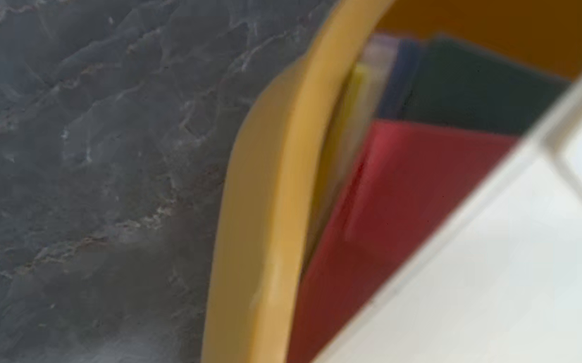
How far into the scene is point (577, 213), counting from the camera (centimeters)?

6.5 cm

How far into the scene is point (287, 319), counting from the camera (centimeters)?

7.1 cm

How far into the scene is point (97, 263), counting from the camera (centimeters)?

13.0 cm

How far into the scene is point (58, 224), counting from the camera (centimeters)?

12.6 cm

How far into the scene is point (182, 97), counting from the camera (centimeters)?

13.9 cm

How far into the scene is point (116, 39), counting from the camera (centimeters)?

13.2 cm

